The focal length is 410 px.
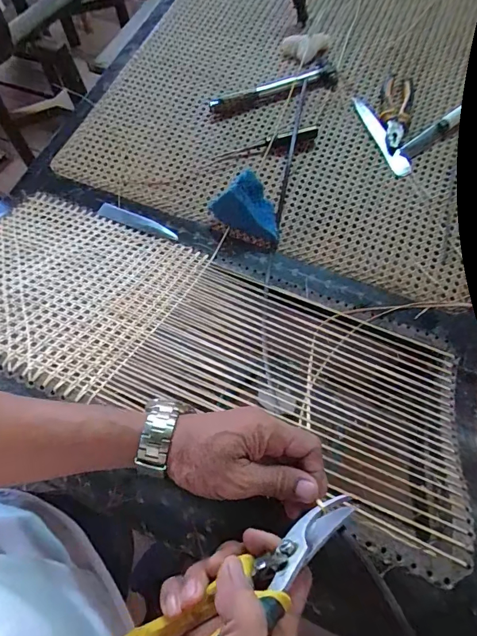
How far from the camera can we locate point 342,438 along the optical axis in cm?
41.6

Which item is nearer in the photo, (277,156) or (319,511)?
(319,511)

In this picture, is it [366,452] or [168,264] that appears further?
[168,264]

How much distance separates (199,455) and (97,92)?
0.743 meters

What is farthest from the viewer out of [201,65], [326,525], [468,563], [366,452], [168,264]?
[201,65]

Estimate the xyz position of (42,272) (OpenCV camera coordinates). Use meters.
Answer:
(-0.257, -0.060, 0.537)

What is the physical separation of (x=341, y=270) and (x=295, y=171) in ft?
0.622

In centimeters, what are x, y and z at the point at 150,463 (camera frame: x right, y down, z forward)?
(-6.7, 11.0, 31.0)

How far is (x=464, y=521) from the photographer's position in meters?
0.360

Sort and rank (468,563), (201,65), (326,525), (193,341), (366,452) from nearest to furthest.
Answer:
(326,525) < (468,563) < (366,452) < (193,341) < (201,65)

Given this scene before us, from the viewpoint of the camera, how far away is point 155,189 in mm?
665

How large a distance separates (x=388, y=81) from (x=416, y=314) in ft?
1.437

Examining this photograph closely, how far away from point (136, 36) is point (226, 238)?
500 mm

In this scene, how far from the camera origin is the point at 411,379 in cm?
52.0

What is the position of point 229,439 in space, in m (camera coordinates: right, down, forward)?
(-0.007, 0.091, 0.310)

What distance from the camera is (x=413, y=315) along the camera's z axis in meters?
0.563

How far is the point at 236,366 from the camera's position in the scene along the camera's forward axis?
46.8 cm

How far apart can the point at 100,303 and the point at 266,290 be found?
0.729ft

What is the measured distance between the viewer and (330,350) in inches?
20.58

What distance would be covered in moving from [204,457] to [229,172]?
19.63 inches

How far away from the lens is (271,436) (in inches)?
12.49

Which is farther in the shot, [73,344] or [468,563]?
[73,344]

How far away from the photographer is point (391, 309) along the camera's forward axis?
567mm
